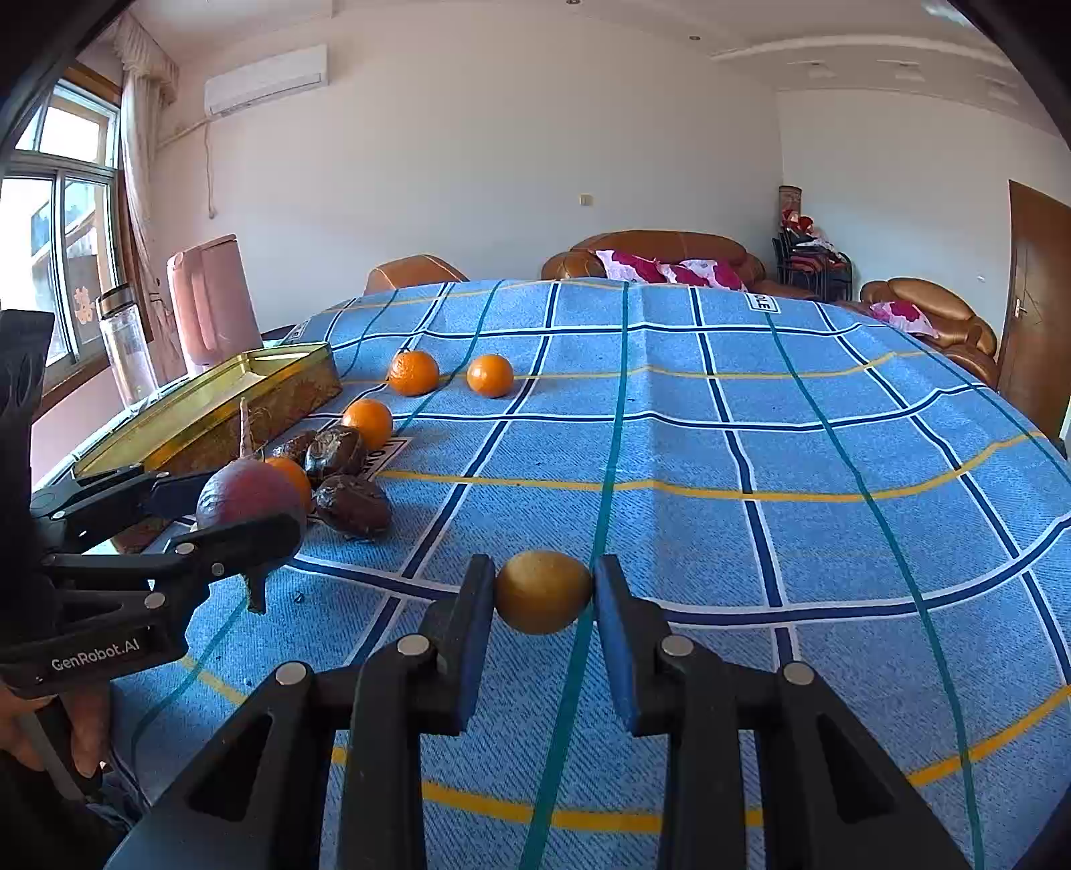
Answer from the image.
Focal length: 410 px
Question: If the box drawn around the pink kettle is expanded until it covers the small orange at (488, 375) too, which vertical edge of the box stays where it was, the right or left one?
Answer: left

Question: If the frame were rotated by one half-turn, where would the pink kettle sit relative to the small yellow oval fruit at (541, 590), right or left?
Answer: right

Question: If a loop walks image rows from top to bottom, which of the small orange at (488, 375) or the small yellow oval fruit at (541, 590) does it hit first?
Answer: the small orange

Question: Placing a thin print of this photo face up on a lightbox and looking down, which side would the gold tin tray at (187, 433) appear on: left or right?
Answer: left

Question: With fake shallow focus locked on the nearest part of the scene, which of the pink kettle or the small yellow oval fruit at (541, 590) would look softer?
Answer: the pink kettle

